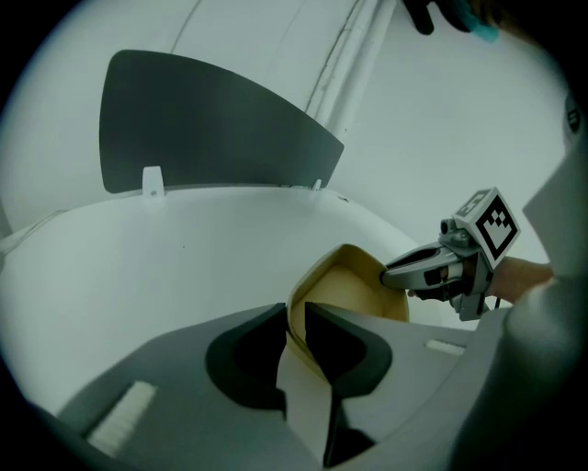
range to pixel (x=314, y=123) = 37.7 centimeters.
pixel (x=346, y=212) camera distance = 53.1 centimeters.
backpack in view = No.
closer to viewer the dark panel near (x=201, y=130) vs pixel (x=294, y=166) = The dark panel near (x=201, y=130).
